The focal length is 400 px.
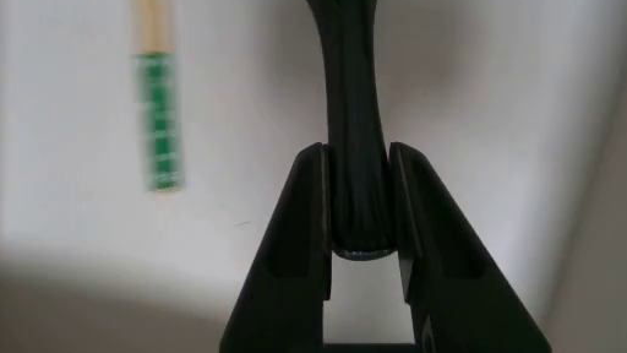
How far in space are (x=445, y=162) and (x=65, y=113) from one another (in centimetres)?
21.5

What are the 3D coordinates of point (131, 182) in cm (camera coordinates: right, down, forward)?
(-10.7, 0.3, 24.1)

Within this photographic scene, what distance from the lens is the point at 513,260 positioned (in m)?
0.223

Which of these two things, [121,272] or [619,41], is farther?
[121,272]

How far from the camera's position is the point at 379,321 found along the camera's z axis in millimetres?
225

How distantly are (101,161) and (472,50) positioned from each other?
8.45 inches

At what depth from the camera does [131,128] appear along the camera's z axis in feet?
0.759

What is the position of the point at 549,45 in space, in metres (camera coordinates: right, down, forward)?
(0.116, -0.064, 0.191)

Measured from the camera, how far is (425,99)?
0.206 metres

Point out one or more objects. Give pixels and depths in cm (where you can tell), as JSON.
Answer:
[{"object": "thin black utensil", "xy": [350, 69]}, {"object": "drawer", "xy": [516, 130], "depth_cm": 20.4}, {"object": "chopsticks", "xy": [156, 81], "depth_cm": 22.2}]

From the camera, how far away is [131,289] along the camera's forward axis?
0.267m

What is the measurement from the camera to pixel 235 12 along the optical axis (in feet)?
0.673

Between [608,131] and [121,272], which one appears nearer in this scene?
[608,131]

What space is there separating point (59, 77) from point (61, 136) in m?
0.034

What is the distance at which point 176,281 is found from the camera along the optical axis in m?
0.260

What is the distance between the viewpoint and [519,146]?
8.10 inches
